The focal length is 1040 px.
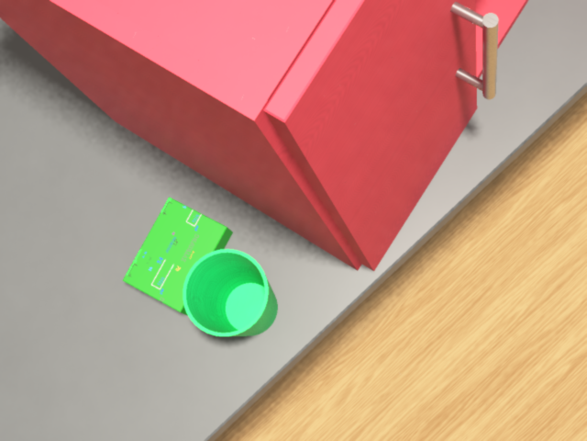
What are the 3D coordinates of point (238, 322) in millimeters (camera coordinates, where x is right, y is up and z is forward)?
(-55, -101, 1024)

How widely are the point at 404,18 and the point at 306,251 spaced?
1.376 ft

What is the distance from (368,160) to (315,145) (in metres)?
0.137

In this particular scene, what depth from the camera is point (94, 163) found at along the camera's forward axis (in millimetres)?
1092

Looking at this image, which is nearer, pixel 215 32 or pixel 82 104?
pixel 215 32

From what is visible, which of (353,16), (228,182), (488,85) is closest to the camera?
(353,16)

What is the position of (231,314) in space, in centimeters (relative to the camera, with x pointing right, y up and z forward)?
(-6.1, -9.3, 102.7)

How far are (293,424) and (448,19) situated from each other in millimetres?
1035

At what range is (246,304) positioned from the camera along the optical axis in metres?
1.027

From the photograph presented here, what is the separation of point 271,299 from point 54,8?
40.8 cm

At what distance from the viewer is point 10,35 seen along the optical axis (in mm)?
1143

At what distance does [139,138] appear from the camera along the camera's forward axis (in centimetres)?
108.9

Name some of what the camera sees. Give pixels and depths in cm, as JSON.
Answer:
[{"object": "box", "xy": [174, 252], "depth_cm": 102.7}]

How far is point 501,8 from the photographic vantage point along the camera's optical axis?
1036 millimetres

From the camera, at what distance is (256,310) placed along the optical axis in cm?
102.4

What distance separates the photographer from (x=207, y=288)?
980 mm

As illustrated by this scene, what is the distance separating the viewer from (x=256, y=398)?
3.366 ft

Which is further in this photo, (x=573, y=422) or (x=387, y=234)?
(x=573, y=422)
